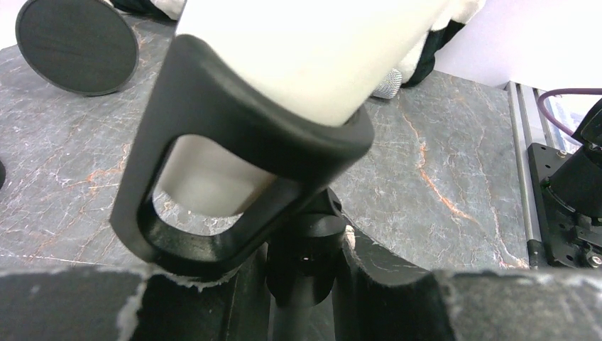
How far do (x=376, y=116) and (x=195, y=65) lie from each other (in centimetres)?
38.0

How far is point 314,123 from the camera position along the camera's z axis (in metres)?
0.054

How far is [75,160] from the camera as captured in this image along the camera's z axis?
30.0 centimetres

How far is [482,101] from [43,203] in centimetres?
58.2

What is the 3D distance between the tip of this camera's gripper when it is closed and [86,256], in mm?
194

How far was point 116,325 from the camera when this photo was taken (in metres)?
0.031

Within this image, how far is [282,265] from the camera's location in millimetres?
77

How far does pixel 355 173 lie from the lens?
1.102ft

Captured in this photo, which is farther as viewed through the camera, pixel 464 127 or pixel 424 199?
pixel 464 127

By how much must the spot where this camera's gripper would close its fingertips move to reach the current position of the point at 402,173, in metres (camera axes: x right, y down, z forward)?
(0.111, -0.016, 0.197)

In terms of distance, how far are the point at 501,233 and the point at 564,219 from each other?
0.240 feet

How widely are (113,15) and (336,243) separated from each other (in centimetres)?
39.7

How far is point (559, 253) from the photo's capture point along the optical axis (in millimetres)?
282

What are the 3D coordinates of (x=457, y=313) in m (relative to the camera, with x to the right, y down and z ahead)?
(0.016, 0.015, 0.031)

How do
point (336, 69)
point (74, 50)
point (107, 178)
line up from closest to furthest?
point (336, 69) < point (107, 178) < point (74, 50)

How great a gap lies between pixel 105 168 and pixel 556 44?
679 millimetres

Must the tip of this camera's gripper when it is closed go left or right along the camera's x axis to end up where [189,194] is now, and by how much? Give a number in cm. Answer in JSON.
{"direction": "left", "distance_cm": 2.3}

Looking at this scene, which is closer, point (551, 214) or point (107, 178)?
point (107, 178)

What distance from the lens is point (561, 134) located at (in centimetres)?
45.2

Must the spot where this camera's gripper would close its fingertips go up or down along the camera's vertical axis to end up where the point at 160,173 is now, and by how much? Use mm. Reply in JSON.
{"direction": "up", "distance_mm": 18}

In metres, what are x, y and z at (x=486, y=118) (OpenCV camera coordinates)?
(0.270, -0.078, 0.455)

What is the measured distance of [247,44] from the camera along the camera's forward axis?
48 mm

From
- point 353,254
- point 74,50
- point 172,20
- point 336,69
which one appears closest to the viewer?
point 336,69

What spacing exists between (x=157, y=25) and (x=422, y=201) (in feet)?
1.755

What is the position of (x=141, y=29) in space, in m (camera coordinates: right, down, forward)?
(-0.285, -0.246, 0.528)

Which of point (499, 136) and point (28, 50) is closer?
point (28, 50)

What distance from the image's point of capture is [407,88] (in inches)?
19.35
